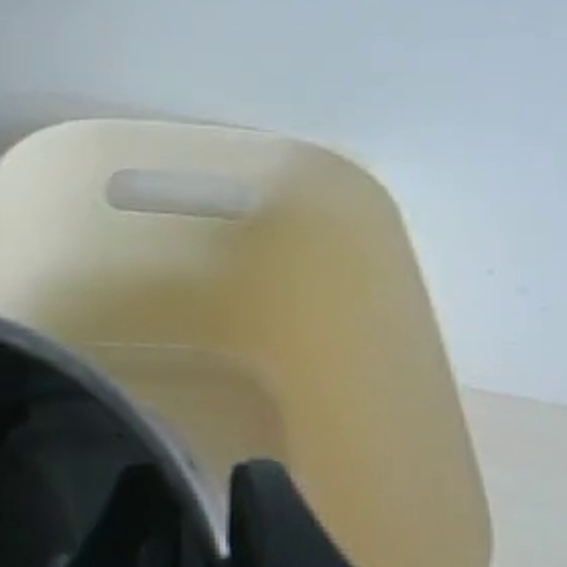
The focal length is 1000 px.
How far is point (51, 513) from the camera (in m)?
0.16
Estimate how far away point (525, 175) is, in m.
0.46
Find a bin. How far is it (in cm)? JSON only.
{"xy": [230, 269], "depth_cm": 49.8}
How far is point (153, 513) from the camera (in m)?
0.10
